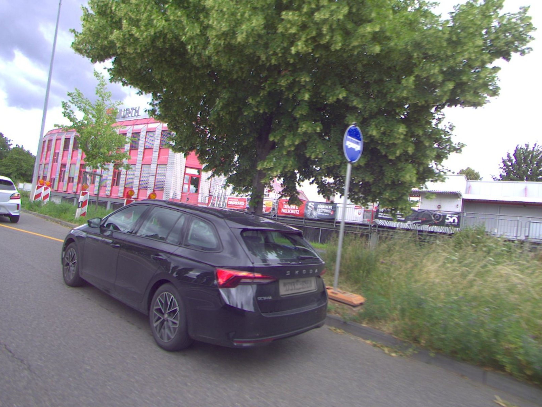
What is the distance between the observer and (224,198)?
2411 centimetres

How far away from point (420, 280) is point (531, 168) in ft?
173

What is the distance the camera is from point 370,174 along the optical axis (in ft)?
22.0

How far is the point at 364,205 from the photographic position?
8347 millimetres

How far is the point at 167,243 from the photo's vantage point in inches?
145

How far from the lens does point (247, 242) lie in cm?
310

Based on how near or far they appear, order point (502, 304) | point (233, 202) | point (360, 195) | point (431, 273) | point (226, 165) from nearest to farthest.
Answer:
1. point (502, 304)
2. point (431, 273)
3. point (360, 195)
4. point (226, 165)
5. point (233, 202)

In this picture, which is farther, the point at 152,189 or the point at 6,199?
the point at 152,189

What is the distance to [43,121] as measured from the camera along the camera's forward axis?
18.4m

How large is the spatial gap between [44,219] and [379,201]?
13.5 meters

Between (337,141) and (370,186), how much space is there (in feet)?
5.59

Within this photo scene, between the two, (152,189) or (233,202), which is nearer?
(233,202)

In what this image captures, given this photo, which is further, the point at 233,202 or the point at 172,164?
the point at 172,164

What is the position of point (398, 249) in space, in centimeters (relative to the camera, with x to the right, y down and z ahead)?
(266, 91, 682)

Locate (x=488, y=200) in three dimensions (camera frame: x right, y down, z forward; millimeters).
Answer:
(22345, -268, 33289)

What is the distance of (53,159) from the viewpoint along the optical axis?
130 ft

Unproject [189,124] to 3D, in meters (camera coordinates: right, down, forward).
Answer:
(-2.37, -2.21, 9.99)

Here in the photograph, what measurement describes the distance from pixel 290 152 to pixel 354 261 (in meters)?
2.78

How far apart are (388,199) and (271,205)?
14.8 meters

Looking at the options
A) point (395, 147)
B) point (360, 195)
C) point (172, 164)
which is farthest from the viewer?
point (172, 164)

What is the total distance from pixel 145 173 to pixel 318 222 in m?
17.3

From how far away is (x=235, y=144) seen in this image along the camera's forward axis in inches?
355

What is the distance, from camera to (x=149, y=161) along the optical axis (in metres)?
29.1
